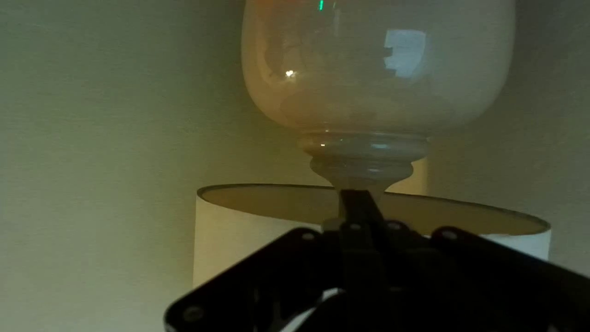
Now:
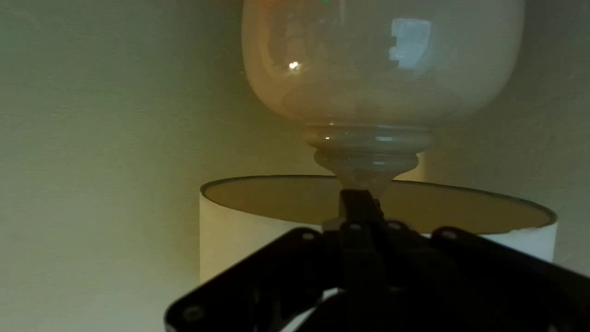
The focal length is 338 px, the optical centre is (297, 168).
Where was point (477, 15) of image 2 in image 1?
[470, 26]
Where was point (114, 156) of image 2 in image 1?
[114, 162]
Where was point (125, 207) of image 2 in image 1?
[123, 214]
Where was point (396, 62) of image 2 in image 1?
[393, 70]
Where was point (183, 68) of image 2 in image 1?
[184, 77]
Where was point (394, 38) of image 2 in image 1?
[390, 48]
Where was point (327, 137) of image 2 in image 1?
[323, 144]
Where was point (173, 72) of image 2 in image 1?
[174, 80]
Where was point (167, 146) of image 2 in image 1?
[166, 154]
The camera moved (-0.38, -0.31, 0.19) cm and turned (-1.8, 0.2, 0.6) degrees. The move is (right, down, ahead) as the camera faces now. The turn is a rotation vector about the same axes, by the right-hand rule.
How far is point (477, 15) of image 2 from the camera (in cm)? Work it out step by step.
Same point in image 1: (470, 26)
Lens distortion: small
With the camera's turn undone = (470, 26) rotated by (1.8, -0.2, -0.6) degrees = (469, 12)
Shift in x = 469 − 477 = -8 px, too small to triangulate
Depth ≈ 21.1 cm
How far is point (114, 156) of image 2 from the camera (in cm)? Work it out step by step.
Same point in image 1: (114, 162)
Lens distortion: small
With the camera's turn undone = (114, 162) rotated by (1.8, -0.2, -0.6) degrees = (112, 153)
Shift in y = 153 − 156 = -3 px, too small to triangulate
Depth ≈ 45.4 cm
